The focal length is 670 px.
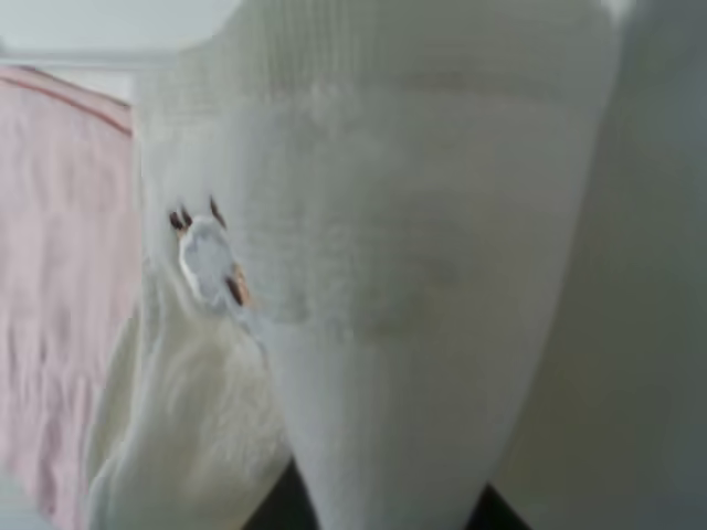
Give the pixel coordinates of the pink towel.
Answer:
(55, 243)

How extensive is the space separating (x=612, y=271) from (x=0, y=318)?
38.9 cm

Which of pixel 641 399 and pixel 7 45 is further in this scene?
pixel 7 45

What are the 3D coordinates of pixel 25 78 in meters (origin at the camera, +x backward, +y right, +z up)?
(-0.349, -0.169, 0.097)

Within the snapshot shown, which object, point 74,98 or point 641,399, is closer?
point 641,399

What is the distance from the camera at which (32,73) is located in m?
0.343

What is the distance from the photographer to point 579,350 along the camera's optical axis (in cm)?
16.4

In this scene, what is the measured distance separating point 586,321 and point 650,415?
2.5 centimetres

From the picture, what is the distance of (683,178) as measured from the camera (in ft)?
0.468

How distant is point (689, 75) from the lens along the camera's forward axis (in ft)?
0.459

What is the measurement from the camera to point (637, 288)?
15.2 centimetres

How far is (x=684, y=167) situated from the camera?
142mm

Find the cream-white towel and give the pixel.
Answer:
(409, 276)

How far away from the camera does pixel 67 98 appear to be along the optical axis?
0.320 metres

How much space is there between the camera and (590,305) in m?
0.160

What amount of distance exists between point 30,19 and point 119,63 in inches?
3.53

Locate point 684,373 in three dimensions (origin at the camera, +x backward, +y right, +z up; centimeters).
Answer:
(-14.7, 7.1, -2.3)
